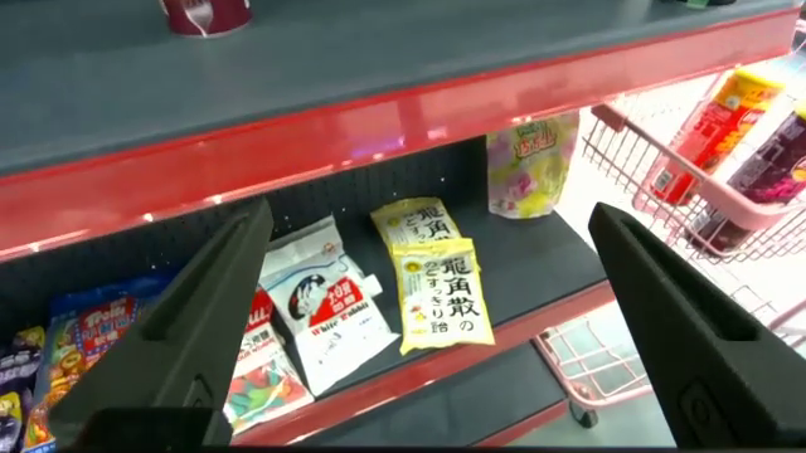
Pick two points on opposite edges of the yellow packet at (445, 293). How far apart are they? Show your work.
Actual size ~ 12.2 cm
Endpoints: (400, 299), (481, 290)
Size in the image = sqrt((481 - 400)**2 + (299 - 290)**2) = 81 px
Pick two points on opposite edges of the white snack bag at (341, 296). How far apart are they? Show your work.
Actual size ~ 14.1 cm
Endpoints: (286, 323), (375, 280)
Size in the image = sqrt((375 - 286)**2 + (323 - 280)**2) = 99 px
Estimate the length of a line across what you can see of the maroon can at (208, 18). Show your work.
Actual size ~ 6.1 cm
Endpoints: (168, 18), (249, 18)
Size in the image = 249 - 168 = 81 px
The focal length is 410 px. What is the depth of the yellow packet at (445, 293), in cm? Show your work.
Distance from the camera = focal length * actual size / size in the image = 410 * 12.2 / 81 = 61.8 cm
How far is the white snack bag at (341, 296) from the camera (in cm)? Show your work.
Distance from the camera = focal length * actual size / size in the image = 410 * 14.1 / 99 = 58.4 cm
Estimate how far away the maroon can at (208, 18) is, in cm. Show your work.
Distance from the camera = focal length * actual size / size in the image = 410 * 6.1 / 81 = 30.9 cm
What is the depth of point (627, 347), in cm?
115.1
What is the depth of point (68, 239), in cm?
22.0
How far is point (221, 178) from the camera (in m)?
0.237
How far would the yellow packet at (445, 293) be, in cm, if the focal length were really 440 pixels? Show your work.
Distance from the camera = focal length * actual size / size in the image = 440 * 12.2 / 81 = 66.3 cm
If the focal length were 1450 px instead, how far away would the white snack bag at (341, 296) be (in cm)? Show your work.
Distance from the camera = focal length * actual size / size in the image = 1450 * 14.1 / 99 = 206.5 cm
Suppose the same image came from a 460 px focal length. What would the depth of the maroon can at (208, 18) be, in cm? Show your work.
Distance from the camera = focal length * actual size / size in the image = 460 * 6.1 / 81 = 34.6 cm
